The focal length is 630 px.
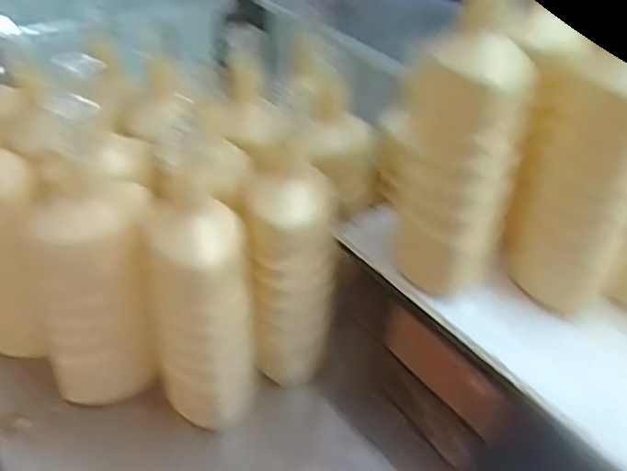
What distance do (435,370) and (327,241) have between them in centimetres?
13.3

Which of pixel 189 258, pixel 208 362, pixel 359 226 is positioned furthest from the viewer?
pixel 359 226

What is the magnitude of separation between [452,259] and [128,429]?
0.990 feet

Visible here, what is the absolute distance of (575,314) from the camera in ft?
1.548

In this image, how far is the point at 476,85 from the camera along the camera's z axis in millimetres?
396

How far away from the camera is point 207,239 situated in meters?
0.433

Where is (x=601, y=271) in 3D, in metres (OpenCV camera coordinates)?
(0.208, 0.026, 0.452)

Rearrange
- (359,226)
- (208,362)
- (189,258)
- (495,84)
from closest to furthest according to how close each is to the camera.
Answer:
(495,84) → (189,258) → (208,362) → (359,226)

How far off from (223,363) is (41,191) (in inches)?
7.61

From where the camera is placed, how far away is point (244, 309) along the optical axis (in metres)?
0.471

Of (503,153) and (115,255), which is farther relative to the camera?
(115,255)

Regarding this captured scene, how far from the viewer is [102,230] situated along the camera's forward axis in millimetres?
462

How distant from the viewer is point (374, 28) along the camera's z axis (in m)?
1.015

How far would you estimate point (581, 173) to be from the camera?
42.1 centimetres

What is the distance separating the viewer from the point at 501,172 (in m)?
0.423

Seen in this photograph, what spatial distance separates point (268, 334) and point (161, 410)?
4.71 inches

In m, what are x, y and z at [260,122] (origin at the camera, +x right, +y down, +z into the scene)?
(-0.051, -0.109, 0.609)

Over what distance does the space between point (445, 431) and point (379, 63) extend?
1.019ft

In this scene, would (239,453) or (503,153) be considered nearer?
(503,153)

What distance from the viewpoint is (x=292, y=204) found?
19.08 inches

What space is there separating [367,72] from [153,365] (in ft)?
1.019

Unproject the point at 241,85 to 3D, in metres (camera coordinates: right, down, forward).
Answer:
(-0.068, -0.141, 0.590)

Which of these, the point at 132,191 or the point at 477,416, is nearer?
the point at 477,416
